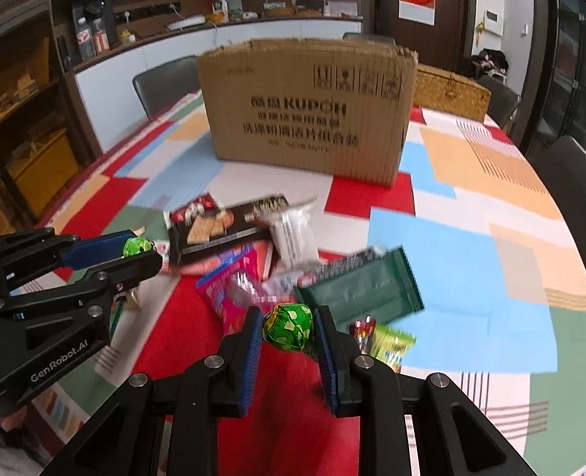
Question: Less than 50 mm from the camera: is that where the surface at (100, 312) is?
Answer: No.

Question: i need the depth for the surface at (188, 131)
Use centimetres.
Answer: Around 42 cm.

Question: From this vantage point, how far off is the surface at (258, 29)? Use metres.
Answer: Around 1.55 m.

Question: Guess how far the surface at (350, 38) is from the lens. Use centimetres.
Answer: Around 131 cm.

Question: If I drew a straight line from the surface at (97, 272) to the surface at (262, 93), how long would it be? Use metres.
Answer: Around 0.23 m.

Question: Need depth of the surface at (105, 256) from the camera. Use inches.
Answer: Around 5 in.

